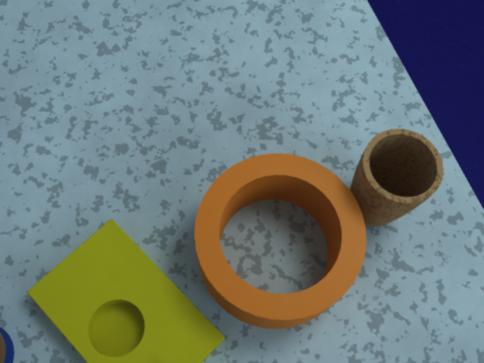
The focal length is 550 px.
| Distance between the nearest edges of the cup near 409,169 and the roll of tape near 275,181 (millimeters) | 5 mm |
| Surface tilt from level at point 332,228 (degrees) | 90 degrees |
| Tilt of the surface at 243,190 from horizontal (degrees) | 90 degrees |
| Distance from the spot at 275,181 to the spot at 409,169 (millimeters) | 91 mm |
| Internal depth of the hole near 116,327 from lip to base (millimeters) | 12 mm |
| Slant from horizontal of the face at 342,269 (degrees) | 0 degrees |
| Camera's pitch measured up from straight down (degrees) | 21 degrees |
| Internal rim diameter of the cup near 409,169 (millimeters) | 42 mm |
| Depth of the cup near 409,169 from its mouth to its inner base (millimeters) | 68 mm |
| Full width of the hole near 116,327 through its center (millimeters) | 35 mm |
